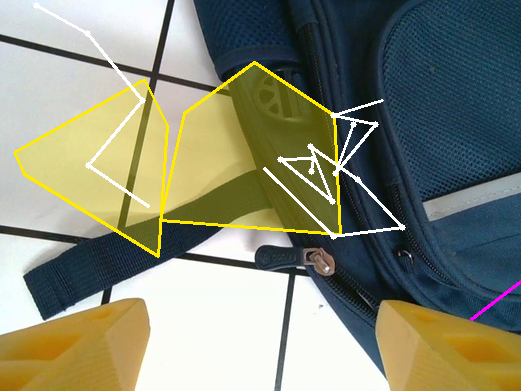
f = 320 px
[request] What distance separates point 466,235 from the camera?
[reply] Looks like 5.9 in.
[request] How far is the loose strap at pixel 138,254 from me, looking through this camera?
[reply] Its depth is about 6.6 in.
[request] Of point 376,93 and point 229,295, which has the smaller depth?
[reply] Looks like point 376,93.
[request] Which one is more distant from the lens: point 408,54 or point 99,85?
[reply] Point 99,85 is farther.
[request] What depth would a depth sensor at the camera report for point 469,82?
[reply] About 6.1 in from the camera.
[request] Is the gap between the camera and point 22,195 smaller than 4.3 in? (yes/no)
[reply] no
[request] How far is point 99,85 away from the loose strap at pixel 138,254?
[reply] Close to 3.8 in.
